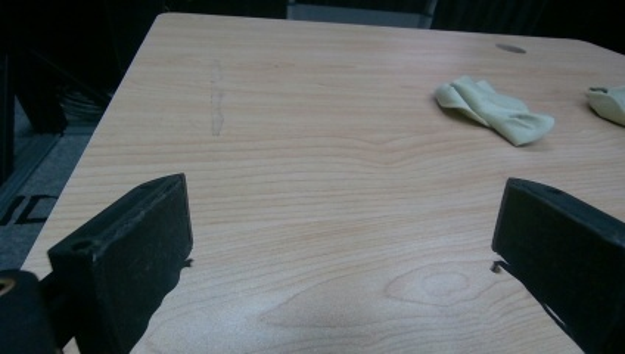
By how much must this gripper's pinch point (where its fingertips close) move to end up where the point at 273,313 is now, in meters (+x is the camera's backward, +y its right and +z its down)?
(-0.020, -0.026, 0.049)

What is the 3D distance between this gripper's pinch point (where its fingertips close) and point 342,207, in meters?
0.076

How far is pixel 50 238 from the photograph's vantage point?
150 mm

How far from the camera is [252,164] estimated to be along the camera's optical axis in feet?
0.690

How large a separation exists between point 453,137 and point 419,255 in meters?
0.141

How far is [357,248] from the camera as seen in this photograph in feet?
0.542

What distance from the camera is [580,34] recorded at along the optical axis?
110.9 centimetres

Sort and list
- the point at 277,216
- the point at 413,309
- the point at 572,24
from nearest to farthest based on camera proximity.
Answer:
the point at 413,309 → the point at 277,216 → the point at 572,24

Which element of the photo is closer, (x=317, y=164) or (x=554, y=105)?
(x=317, y=164)

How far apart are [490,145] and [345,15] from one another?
4.932 ft

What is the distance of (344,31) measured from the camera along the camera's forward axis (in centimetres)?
49.9

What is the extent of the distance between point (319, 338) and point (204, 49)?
344 millimetres

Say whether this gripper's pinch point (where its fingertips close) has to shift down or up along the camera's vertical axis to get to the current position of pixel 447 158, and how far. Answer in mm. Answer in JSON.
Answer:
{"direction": "up", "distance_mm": 22}

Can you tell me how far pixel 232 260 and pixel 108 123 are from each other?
15.5 cm

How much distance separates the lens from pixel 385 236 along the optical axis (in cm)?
17.4

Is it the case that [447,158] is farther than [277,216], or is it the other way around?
[447,158]

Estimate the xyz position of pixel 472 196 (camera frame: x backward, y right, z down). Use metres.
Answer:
(-0.209, 0.105, 0.013)

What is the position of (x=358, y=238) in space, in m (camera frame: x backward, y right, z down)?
(-0.171, 0.025, 0.032)

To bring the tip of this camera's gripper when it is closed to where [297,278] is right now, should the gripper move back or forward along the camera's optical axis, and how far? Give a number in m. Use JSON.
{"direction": "forward", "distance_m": 0.035}

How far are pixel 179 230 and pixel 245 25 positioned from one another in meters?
0.451

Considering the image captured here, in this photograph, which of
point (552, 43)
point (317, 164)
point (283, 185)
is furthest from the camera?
point (552, 43)

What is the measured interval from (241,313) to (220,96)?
20.2 cm

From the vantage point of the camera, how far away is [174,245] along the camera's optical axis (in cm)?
7.8

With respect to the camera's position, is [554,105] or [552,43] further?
[552,43]

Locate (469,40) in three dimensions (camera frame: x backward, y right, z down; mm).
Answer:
(-543, 268, -234)

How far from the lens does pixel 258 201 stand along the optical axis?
0.184 metres

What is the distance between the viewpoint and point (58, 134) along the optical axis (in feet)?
3.813
